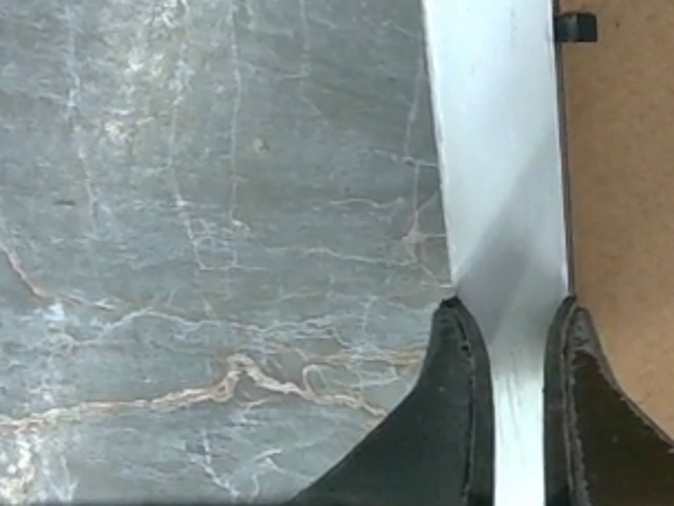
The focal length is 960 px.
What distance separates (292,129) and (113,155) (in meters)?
0.03

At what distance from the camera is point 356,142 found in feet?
0.55

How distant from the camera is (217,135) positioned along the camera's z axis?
17.0 centimetres

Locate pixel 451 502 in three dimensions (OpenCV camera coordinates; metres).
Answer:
(0.010, 0.020, 0.078)

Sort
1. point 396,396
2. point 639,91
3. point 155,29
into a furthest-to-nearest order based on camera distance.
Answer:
1. point 396,396
2. point 155,29
3. point 639,91

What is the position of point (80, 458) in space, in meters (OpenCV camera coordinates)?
(-0.048, 0.040, 0.202)

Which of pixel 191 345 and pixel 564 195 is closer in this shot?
pixel 564 195

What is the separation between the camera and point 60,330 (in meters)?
0.19

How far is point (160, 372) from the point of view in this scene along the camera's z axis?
0.19 m

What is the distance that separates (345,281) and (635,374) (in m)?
0.06

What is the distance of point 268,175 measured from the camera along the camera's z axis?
172mm

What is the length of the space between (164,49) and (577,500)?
11.4 cm

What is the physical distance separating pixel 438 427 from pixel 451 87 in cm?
5.5

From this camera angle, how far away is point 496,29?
0.13 m

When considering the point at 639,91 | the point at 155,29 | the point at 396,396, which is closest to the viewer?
the point at 639,91

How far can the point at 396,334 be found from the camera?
0.18 m

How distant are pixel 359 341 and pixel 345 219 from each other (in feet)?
0.08

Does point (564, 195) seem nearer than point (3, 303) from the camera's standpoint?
Yes

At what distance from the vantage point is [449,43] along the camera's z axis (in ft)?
0.43

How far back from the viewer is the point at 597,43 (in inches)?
5.42

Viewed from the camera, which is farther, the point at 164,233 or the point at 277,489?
the point at 277,489

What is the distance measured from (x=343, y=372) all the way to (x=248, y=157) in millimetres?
45

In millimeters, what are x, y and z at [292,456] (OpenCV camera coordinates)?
(-8, 40, 196)
